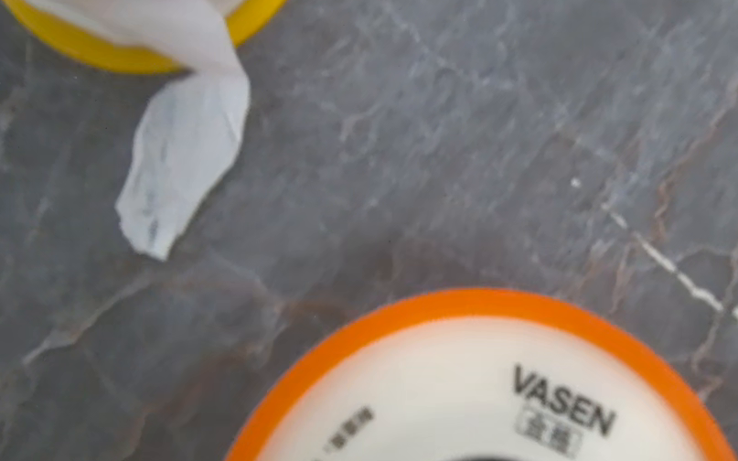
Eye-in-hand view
**Question:** please estimate depth for the orange roll @ (473, 423)
**Answer:** 7.0 cm

**Question:** The spot at pixel (488, 370) or the spot at pixel (737, 99), farther from camera?
**Answer:** the spot at pixel (737, 99)

**Question:** Which is farther away in this picture, the spot at pixel (193, 260) or the spot at pixel (397, 321)?
**Answer:** the spot at pixel (193, 260)

